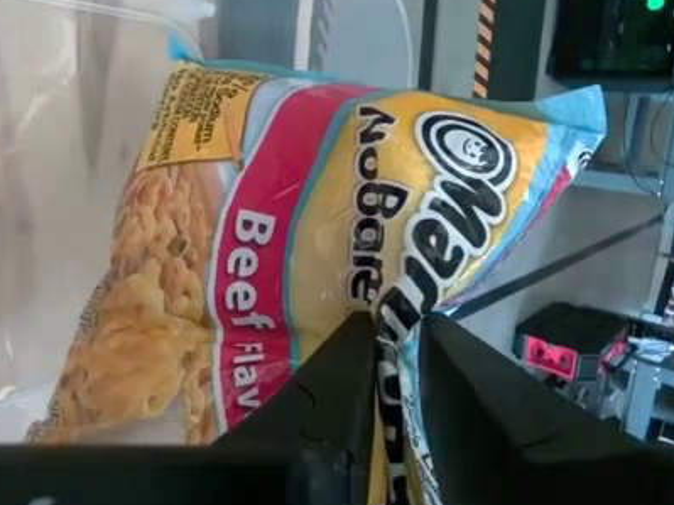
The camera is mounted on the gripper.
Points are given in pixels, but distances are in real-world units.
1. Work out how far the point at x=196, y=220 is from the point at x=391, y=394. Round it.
6 cm
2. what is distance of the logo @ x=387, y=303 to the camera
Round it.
11 cm
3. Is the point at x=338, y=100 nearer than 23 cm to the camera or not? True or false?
true
